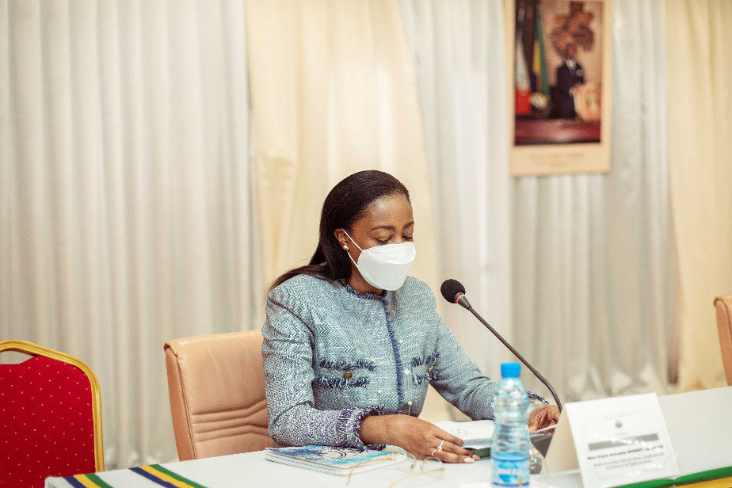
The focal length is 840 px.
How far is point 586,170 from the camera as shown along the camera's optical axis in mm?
4807

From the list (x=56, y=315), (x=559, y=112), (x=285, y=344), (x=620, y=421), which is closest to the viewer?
(x=620, y=421)

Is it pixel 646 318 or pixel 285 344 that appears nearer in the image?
pixel 285 344

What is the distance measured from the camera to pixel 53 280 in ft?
12.1

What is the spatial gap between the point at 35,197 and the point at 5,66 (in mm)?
556

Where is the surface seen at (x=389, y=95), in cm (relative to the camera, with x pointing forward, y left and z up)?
(431, -12, 76)

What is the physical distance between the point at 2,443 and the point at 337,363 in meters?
0.83

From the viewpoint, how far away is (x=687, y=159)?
16.5 ft

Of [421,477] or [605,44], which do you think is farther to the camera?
[605,44]

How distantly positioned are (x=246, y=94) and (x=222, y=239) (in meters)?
0.70

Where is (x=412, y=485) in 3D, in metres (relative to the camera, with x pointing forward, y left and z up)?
(1.57, -0.09, -0.45)

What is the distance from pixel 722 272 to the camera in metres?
5.15

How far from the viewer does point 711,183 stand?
508 cm

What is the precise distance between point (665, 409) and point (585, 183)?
9.37ft

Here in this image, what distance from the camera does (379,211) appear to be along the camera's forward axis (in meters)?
2.15

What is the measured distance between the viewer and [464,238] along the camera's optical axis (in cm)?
456

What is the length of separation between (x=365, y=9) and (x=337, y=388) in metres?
2.64

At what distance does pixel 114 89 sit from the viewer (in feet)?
12.2

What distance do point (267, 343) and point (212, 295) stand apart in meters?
2.04

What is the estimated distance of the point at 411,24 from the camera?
4.33 m

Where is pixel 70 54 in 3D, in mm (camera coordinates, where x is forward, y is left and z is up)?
(3648, 1281, 824)

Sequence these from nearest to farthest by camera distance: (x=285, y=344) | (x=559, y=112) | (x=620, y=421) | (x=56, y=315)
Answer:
1. (x=620, y=421)
2. (x=285, y=344)
3. (x=56, y=315)
4. (x=559, y=112)

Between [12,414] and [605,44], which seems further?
[605,44]
